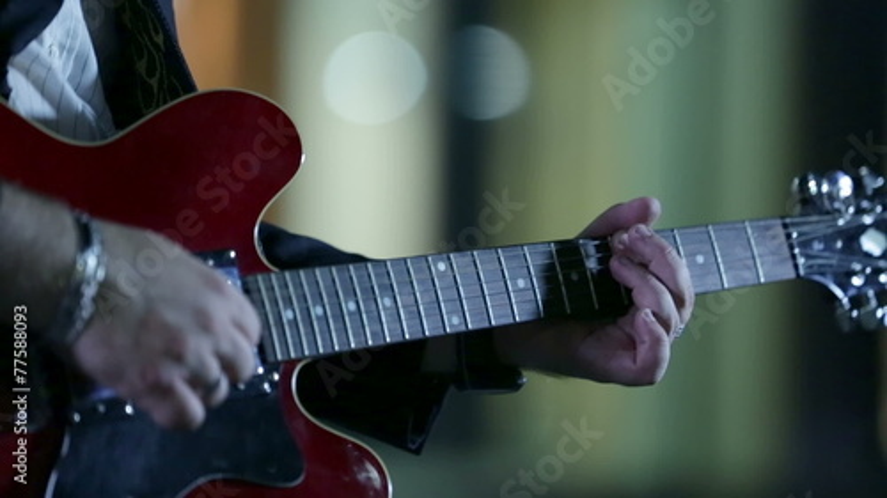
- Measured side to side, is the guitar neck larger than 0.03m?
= Yep
